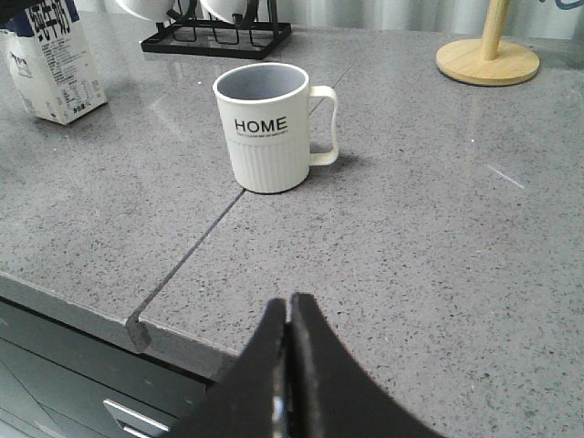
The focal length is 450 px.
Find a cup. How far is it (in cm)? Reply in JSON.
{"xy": [262, 137], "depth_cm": 38.0}
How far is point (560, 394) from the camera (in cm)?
25.7
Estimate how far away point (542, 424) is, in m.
0.245
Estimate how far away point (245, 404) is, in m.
0.069
